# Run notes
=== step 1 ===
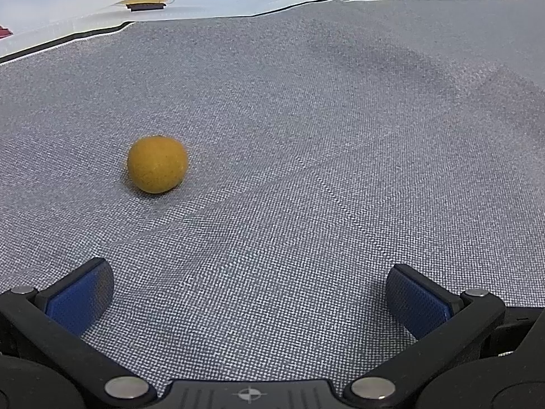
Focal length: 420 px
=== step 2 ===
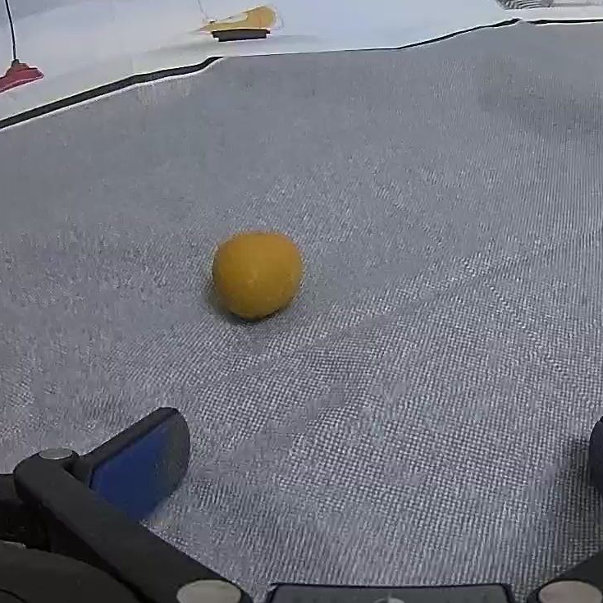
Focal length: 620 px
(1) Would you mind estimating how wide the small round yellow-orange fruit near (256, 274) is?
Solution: 1.1 inches
